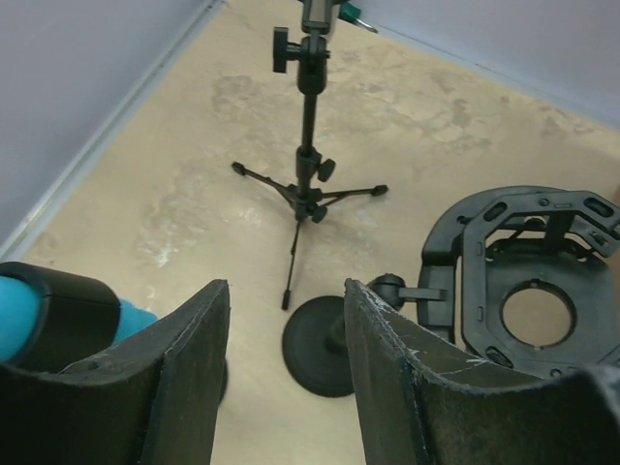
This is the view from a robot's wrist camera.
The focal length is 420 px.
Distance from point x=67, y=201 to point x=315, y=71? Report lengths in millimetres.
403 mm

Looking at this photo, would you say point x=201, y=445 is nearer to the camera than point x=282, y=126?
yep

point x=490, y=286 or point x=315, y=71 nearer to camera
point x=490, y=286

For this image, is the camera closer to point x=128, y=86 or not, when compared with point x=67, y=201?
nope

How far is point x=158, y=188 from where the picture was taken? Report lengths in millimetres.
531 mm

Report the point-to-point distance between point x=158, y=188 and point x=490, y=286. Report lengths in millimetres.
435 mm

Tell me the distance between point x=128, y=86 and point x=201, y=445. Report lengths in millimetres.
629 mm

